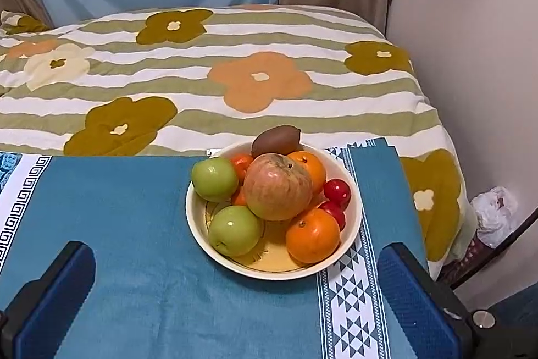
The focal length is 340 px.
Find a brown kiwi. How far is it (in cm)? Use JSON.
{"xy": [276, 139], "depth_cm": 40.1}
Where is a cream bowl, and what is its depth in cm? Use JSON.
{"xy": [347, 238], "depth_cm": 33.3}
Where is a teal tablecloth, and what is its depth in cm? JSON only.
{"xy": [178, 325], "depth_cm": 30.5}
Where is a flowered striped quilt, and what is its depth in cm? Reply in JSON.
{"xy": [178, 72], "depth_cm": 96.0}
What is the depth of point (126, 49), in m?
1.11
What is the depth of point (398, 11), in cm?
121.3
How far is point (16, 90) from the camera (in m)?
0.97
